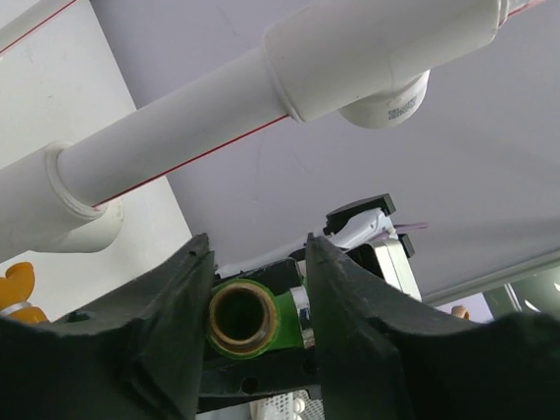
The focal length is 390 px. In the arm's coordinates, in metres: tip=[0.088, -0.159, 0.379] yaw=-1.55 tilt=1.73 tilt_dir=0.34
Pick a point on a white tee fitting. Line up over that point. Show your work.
White tee fitting: at (19, 210)
Where the gripper would land: left of the image
Error right in the image ≈ -0.054 m, ignoring height (the point only appears right of the landing spot because of the viewpoint)
Error up in the image ≈ -0.005 m
Image right, in the arm's axes = (cos(yaw), sin(yaw)) = (cos(-1.55), sin(-1.55)) = (0.021, -1.000)
Image up, in the arm's axes = (-sin(yaw), cos(yaw)) = (1.000, 0.021)
Move = error right × image right + error up × image up = -0.054 × (0.021, -1.000) + (-0.005) × (1.000, 0.021) = (-0.006, 0.054) m
New position = tip + move = (0.088, -0.159) + (-0.006, 0.054) = (0.082, -0.105) m
Distance to move = √((-0.006)² + 0.054²) = 0.054 m
Lined up already (within 0.02 m)? 0.054 ≥ 0.02, so no
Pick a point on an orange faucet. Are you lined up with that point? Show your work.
Orange faucet: at (5, 293)
Where the gripper would land: left of the image
Error right in the image ≈ 0.014 m
Error up in the image ≈ 0.083 m
Image right, in the arm's axes = (cos(yaw), sin(yaw)) = (cos(-1.55), sin(-1.55)) = (0.021, -1.000)
Image up, in the arm's axes = (-sin(yaw), cos(yaw)) = (1.000, 0.021)
Move = error right × image right + error up × image up = 0.014 × (0.021, -1.000) + 0.083 × (1.000, 0.021) = (0.083, -0.012) m
New position = tip + move = (0.088, -0.159) + (0.083, -0.012) = (0.171, -0.171) m
Distance to move = √(0.083² + (-0.012)²) = 0.084 m
Lined up (within 0.02 m)? 0.084 ≥ 0.02, so no
